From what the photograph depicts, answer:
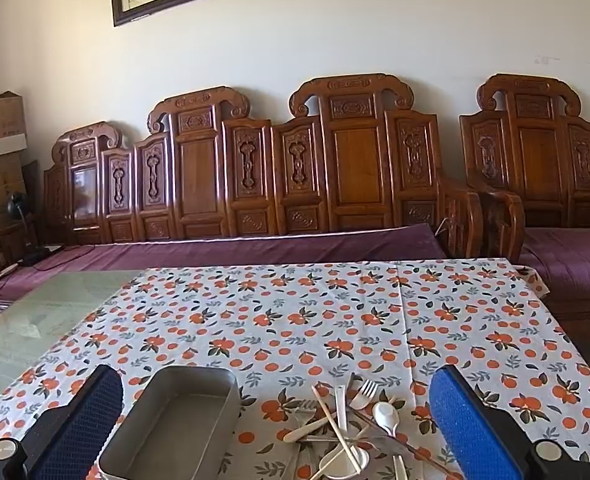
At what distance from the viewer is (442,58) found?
1404mm

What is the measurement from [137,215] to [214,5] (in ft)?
3.563

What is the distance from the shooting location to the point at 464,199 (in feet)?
3.198

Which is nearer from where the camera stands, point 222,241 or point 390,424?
point 390,424

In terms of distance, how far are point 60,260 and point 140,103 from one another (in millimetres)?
877

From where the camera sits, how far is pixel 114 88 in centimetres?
171.4

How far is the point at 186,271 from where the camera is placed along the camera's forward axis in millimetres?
997

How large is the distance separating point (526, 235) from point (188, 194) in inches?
57.03

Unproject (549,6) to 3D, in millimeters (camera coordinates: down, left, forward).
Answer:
(-1084, -1168, 1196)

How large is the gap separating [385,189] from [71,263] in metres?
1.426

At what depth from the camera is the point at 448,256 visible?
1234 mm

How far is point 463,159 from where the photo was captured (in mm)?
1455

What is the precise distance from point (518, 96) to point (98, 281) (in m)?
1.728

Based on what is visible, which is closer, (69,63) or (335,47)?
(335,47)

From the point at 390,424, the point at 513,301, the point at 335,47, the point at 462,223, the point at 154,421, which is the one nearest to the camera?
the point at 390,424

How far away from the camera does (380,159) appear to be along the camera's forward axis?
4.937 ft

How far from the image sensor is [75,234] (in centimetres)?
186.7

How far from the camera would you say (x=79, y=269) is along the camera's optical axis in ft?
4.726

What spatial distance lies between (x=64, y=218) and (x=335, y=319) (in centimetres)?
184.8

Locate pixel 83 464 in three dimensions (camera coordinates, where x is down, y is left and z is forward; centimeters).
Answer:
(6.1, 5.7, 7.8)

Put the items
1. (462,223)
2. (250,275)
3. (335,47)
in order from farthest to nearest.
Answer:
(335,47), (462,223), (250,275)

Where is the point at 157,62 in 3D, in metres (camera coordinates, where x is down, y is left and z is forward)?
(-0.882, 0.660, 1.637)

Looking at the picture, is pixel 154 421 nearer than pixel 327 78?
Yes
